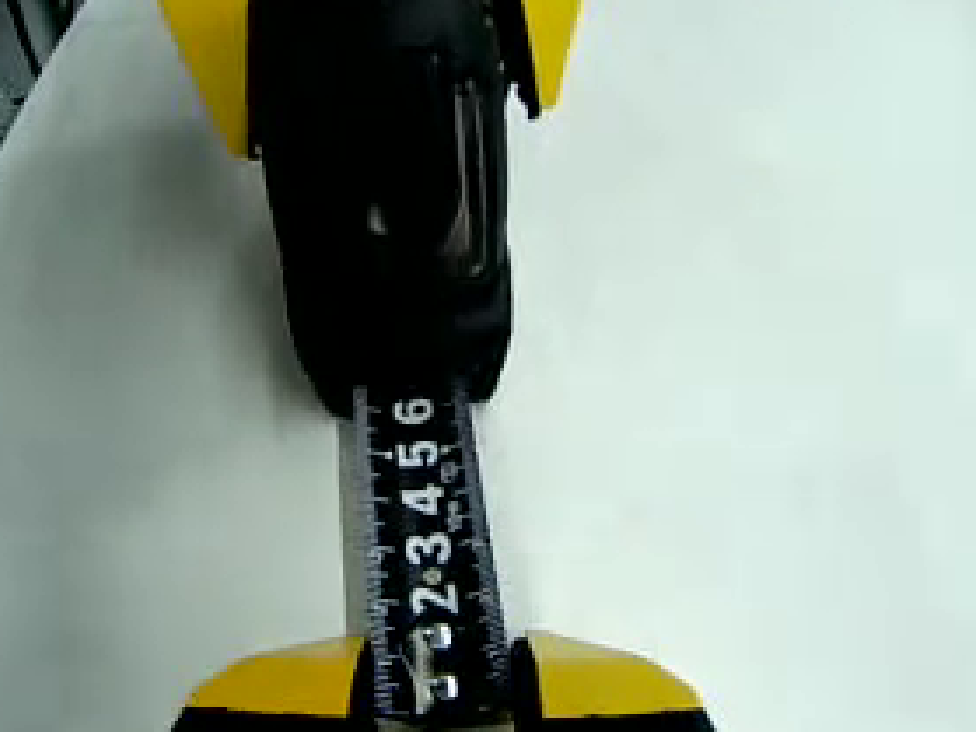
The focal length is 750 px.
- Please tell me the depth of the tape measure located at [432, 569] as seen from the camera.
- ~12.3 centimeters.
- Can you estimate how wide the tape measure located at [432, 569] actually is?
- ~2.2 centimeters.
